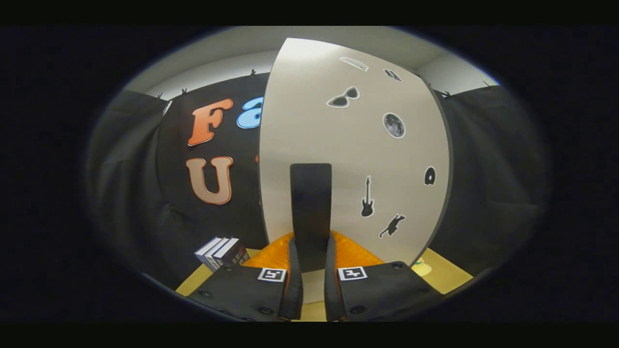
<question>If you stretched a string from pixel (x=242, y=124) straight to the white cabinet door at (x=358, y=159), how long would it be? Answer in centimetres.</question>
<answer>about 79.7 cm</answer>
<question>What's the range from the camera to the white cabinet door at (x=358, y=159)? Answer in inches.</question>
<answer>about 7.3 in</answer>
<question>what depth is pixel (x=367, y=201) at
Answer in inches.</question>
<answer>about 7.9 in</answer>
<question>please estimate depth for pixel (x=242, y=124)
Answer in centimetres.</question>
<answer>about 76.1 cm</answer>
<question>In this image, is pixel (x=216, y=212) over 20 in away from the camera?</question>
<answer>yes</answer>
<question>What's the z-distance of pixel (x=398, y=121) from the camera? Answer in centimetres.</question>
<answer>about 19.6 cm</answer>
